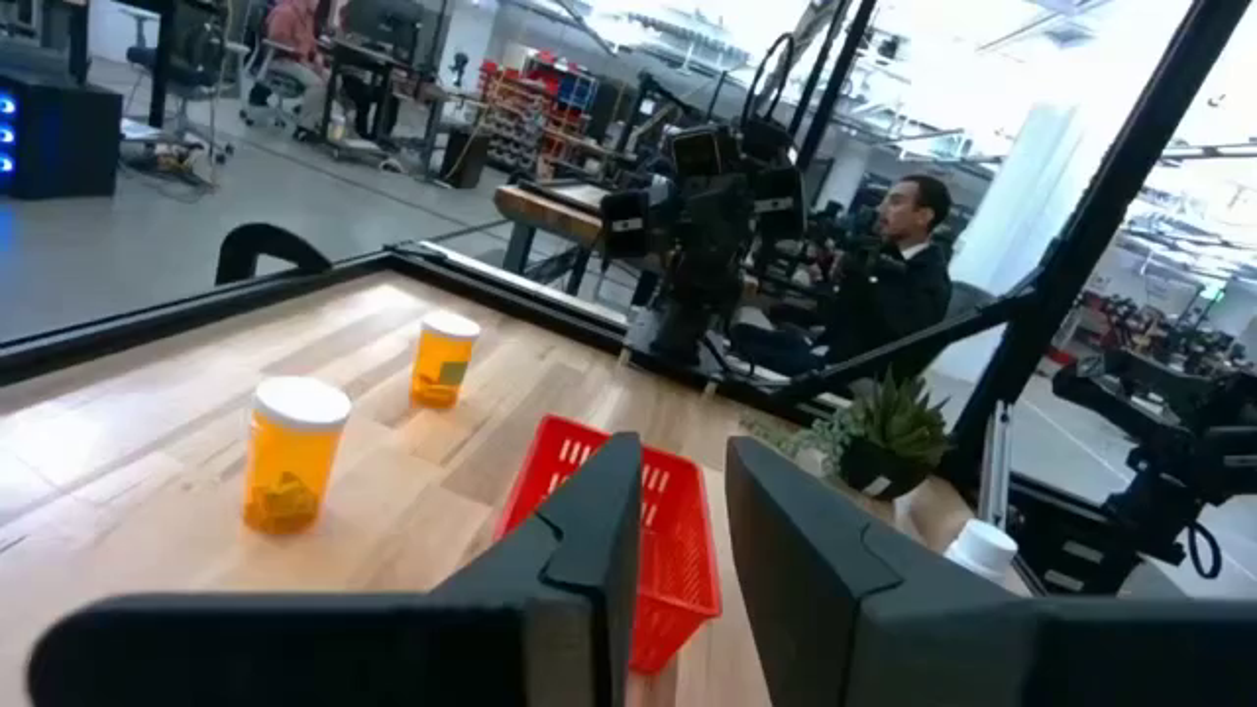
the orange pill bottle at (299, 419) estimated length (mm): 82
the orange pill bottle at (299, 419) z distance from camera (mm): 306
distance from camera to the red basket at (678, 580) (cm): 37
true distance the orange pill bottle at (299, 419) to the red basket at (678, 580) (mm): 220
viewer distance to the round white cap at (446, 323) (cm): 49
